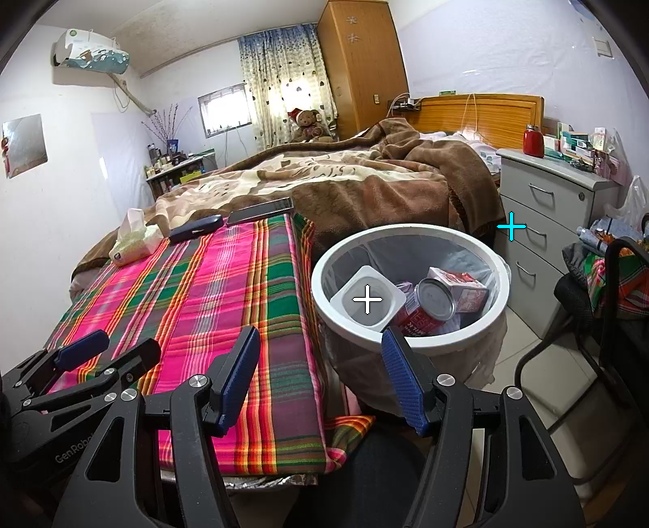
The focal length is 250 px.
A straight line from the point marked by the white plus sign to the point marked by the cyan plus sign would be 77 centimeters long.
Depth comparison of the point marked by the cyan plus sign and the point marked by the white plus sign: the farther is the point marked by the cyan plus sign.
